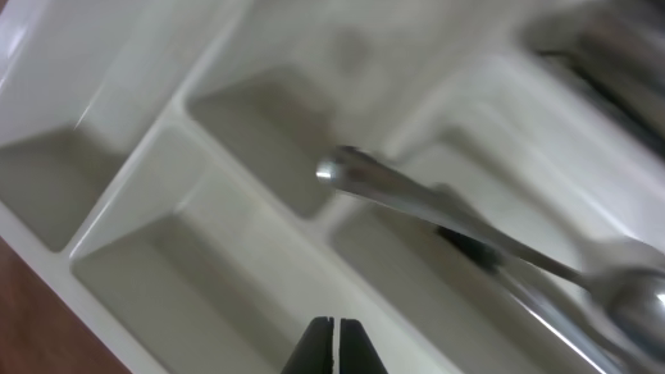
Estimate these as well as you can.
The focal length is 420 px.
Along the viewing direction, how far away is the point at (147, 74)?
0.239 m
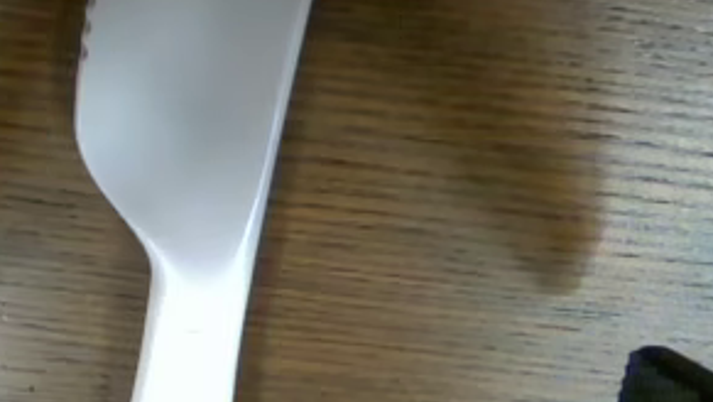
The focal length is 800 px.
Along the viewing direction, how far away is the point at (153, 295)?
0.101 m
